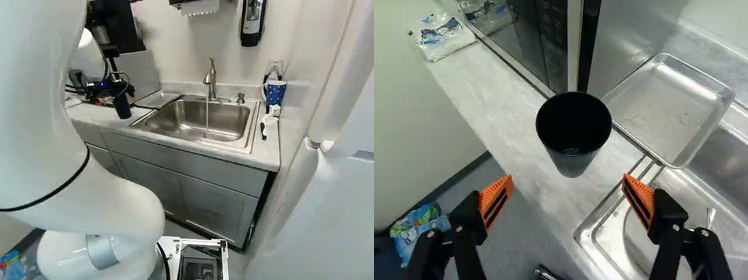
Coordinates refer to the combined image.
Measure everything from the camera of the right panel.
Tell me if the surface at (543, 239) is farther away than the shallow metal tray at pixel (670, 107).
Yes

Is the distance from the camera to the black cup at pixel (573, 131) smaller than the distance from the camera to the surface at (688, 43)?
Yes

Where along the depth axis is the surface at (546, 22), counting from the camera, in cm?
It's roughly 18.9 cm from the lens.

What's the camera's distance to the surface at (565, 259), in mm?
About 861 mm.

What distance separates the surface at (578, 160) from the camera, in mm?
About 158 mm.

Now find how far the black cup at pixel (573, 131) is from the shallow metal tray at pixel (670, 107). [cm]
Approximately 29.3 cm.

